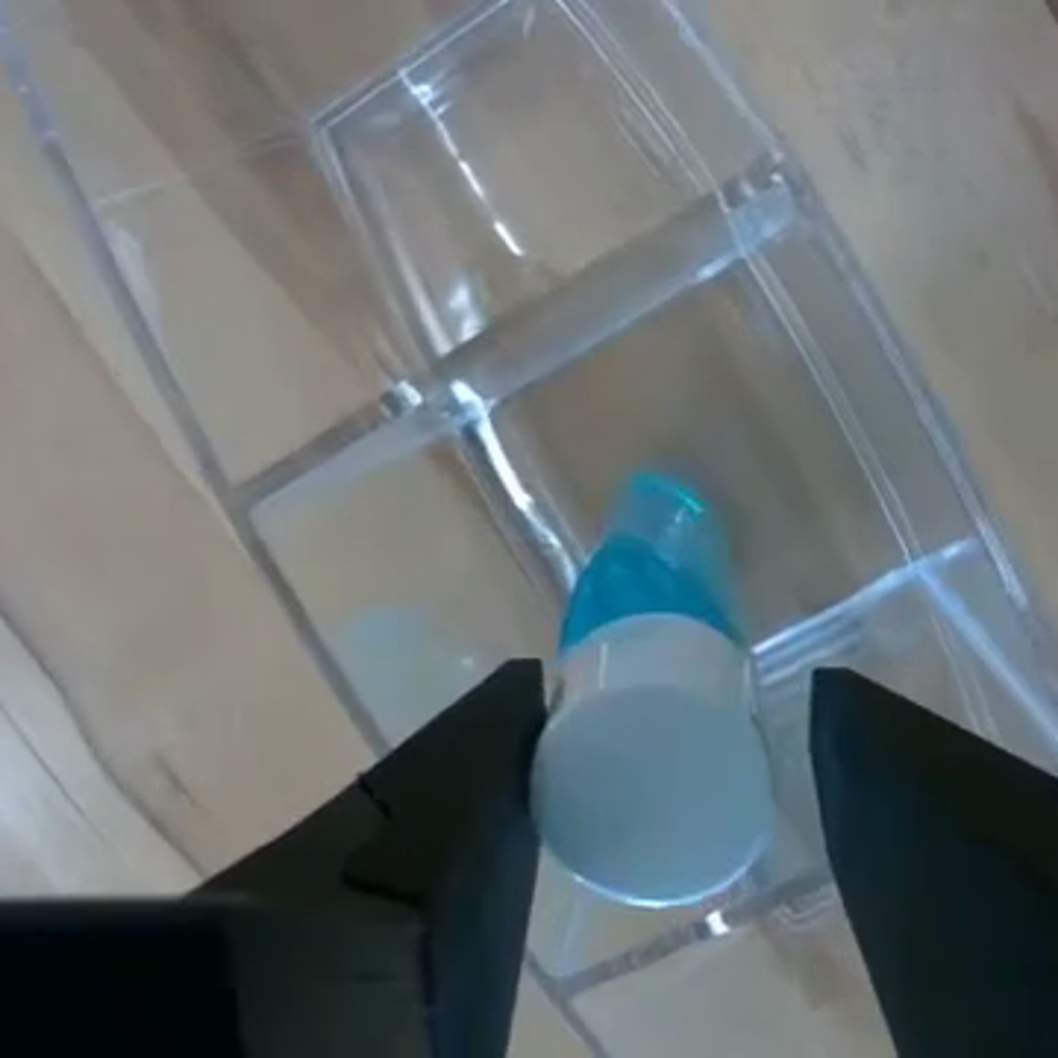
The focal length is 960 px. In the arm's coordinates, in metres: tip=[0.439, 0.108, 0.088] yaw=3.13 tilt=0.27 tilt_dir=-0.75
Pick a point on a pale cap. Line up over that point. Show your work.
Pale cap: at (645, 733)
Going straight down, the gripper lands at: (680, 703)
Gap right in the picture ≈ 0.000 m
Gap up in the picture ≈ 0.006 m, after correcting for the viewing angle (in raw pixels, the point is below the landing spot)
Picture right, in the arm's axes = (cos(yaw), sin(yaw)) = (cos(3.13), sin(3.13)) = (-1.000, 0.012)
Picture up, in the arm's axes = (-sin(yaw), cos(yaw)) = (-0.012, -1.000)
Move = gap right * picture right + gap up * picture up = 0.000 * (-1.000, 0.012) + 0.006 * (-0.012, -1.000) = (0.000, -0.006) m
Target = tip + move = (0.439, 0.108) + (0.000, -0.006) = (0.439, 0.102) m
Distance to move = sqrt(0.000^2 + (-0.006)^2) = 0.006 m
Already lined up (within 0.02 m)? 0.006 < 0.02, so yes
